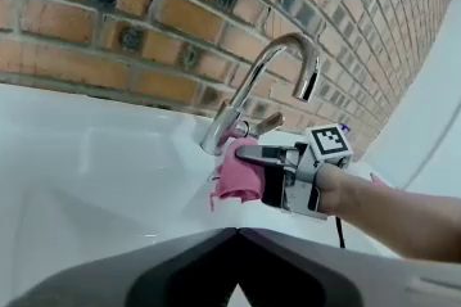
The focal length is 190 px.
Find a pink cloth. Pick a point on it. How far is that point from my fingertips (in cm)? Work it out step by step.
Where the fingertips would meet: at (242, 217), depth ~ 11.0 cm
Pink cloth: at (240, 180), depth ~ 30.9 cm
Forward = object depth - fingertip depth = 30.9 - 11.0 = 19.9 cm
Right of the fingertips ~ 1.2 cm
Down from the fingertips ~ 3.2 cm
Total distance = sqrt(forward**2 + right**2 + down**2) = sqrt(19.9**2 + 1.2**2 + 3.2**2) = 20.2 cm
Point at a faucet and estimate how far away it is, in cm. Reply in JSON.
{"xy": [229, 123], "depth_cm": 35.6}
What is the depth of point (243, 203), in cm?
34.1
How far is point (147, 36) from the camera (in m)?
0.275
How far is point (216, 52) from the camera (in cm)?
34.4
